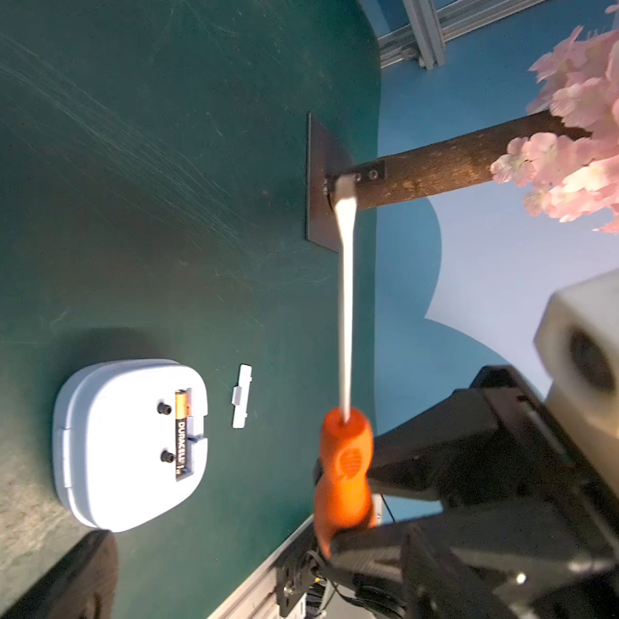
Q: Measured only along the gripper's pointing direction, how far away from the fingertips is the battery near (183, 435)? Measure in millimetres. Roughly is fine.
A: 110 mm
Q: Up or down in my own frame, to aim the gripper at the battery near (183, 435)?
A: down
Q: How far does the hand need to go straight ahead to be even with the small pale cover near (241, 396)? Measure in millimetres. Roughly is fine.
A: 205 mm
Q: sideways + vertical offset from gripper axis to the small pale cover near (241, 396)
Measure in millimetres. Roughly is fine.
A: 20 mm left, 111 mm down
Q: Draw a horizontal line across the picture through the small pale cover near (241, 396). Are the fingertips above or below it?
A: below
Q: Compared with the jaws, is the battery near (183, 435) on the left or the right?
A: left
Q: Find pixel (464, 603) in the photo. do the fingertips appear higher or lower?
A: higher
